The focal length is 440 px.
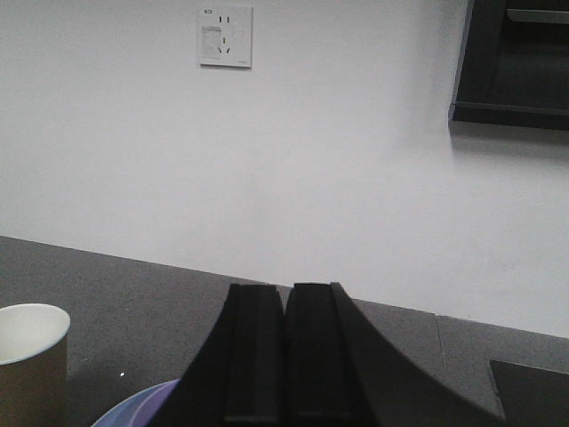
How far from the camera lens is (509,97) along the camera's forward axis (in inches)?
21.82

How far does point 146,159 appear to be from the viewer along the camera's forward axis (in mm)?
759

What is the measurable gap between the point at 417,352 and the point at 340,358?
57.0 cm

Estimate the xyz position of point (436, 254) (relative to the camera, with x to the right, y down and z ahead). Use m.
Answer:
(0.229, 0.082, 0.678)

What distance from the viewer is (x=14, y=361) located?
1.140ft

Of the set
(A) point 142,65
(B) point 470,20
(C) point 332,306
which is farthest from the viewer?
(A) point 142,65

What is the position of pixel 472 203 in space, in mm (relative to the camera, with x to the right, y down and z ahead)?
(269, 3, 646)

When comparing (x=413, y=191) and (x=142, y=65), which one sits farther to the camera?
(x=142, y=65)

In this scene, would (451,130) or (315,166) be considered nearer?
(451,130)

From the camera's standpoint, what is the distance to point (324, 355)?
3.26 inches

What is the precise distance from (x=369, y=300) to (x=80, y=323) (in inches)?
17.05

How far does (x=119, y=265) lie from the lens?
79.0cm

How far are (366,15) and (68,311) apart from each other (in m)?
0.596

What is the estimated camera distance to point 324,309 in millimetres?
98

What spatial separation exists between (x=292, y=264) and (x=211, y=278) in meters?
0.144

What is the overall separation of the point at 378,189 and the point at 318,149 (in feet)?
0.359

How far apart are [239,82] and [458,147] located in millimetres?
338

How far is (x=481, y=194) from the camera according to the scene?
0.640 metres

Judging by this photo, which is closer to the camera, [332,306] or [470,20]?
[332,306]

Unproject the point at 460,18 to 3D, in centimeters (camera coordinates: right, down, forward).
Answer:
(23.1, -24.3, 59.1)

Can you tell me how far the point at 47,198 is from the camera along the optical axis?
831 millimetres

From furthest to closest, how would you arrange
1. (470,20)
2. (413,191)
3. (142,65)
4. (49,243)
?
(49,243) → (142,65) → (413,191) → (470,20)

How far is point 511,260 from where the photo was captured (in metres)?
0.654
